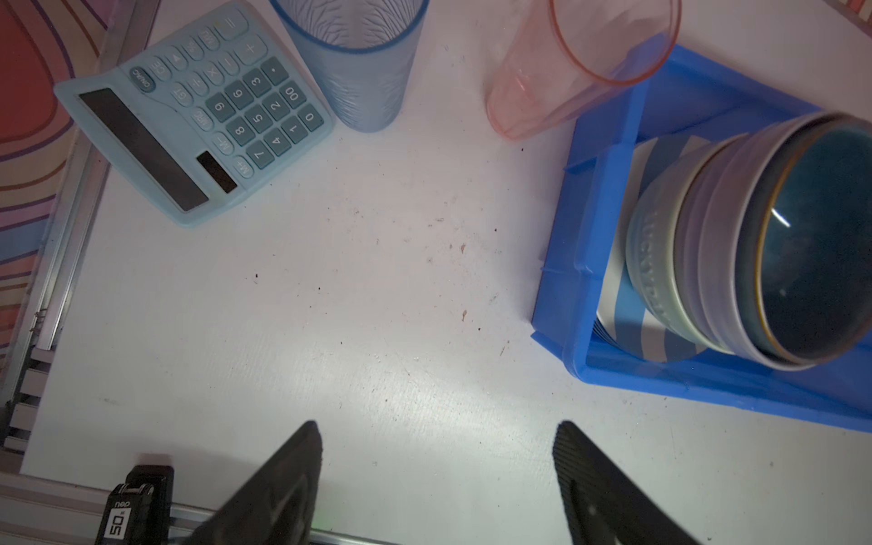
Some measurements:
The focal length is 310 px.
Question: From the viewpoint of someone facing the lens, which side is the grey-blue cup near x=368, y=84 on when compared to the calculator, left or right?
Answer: left

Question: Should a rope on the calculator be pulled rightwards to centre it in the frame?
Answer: yes

